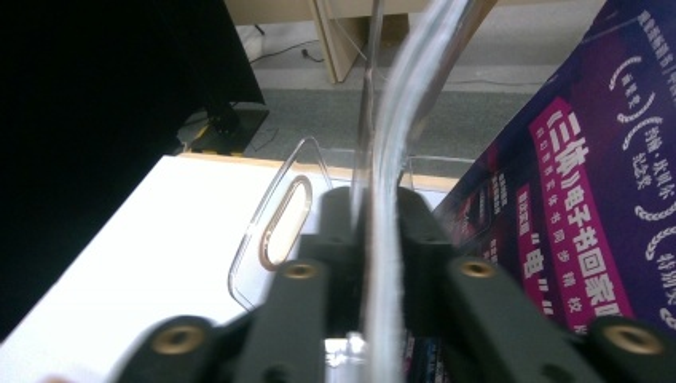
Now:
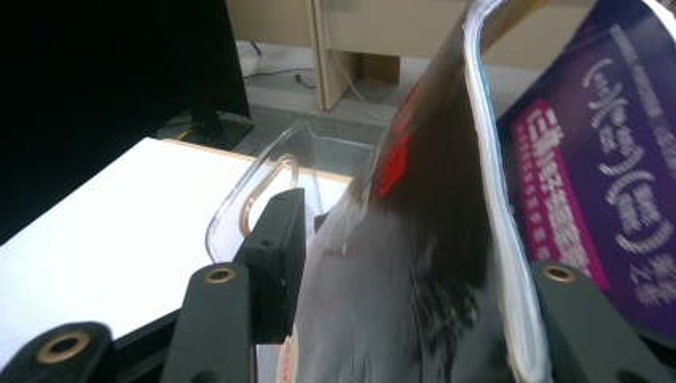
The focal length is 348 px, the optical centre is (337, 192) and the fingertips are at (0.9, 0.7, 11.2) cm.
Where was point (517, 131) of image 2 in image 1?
[537, 135]
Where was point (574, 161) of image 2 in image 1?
[605, 193]
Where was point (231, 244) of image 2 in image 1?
[256, 279]
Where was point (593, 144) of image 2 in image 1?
[625, 172]
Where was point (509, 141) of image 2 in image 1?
[529, 145]
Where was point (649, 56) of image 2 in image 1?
out of view
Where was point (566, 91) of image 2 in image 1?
[590, 94]
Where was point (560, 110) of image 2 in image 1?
[584, 118]
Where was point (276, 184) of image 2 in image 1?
[291, 210]
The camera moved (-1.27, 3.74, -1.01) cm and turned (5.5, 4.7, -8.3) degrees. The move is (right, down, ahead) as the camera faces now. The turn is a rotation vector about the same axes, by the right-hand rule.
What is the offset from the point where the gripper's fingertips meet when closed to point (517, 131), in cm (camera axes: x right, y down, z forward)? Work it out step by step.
Same point in image 1: (537, 135)
Lens distortion: small
With the camera's turn undone = (537, 135) rotated by (-5.5, -4.7, 8.3) degrees = (503, 196)
Disparity in y = 196 − 131 = 65 px
Pixels from centre = 196 − 192 = 4 px
Depth = (focal length × move down − pixels from centre × move ahead) / disparity = (348 × 3.74 − 4 × (-1.01)) / 65 = (1301.52 − (-4.04)) / 65 = 1305.56 / 65 = 20.1 cm
Right of the camera = (x − centre x) × depth / focal length = (517 − 337) × 20.1 / 348 = 10.4 cm
Down from the camera = (y − centre y) × depth / focal length = (131 − 192) × 20.1 / 348 = -3.5 cm
Offset = (right, down, depth) − fingertips = (10.4, -3.5, 20.1) − (0.9, 0.7, 11.2) = (9.5, -4.2, 8.9) cm
Between the fingers? no
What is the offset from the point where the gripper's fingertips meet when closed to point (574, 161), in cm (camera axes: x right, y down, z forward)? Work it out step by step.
Same point in image 1: (605, 193)
Lens distortion: small
With the camera's turn undone = (605, 193) rotated by (-5.5, -4.7, 8.3) degrees = (559, 260)
Disparity in y = 260 − 161 = 99 px
Pixels from centre = 260 − 192 = 68 px
Depth = (focal length × move down − pixels from centre × move ahead) / disparity = (348 × 3.74 − 68 × (-1.01)) / 99 = (1301.52 − (-68.68)) / 99 = 1370.2 / 99 = 13.8 cm
Right of the camera = (x − centre x) × depth / focal length = (574 − 337) × 13.8 / 348 = 9.4 cm
Down from the camera = (y − centre y) × depth / focal length = (161 − 192) × 13.8 / 348 = -1.2 cm
Offset = (right, down, depth) − fingertips = (9.4, -1.2, 13.8) − (0.9, 0.7, 11.2) = (8.5, -1.9, 2.6) cm
Between the fingers? no
